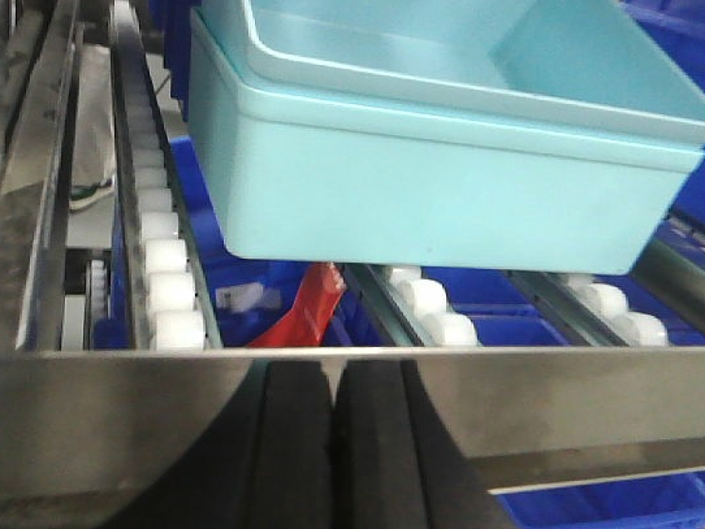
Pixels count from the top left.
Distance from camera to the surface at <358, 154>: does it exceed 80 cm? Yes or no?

No.

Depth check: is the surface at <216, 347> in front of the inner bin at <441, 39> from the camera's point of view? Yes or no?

Yes.

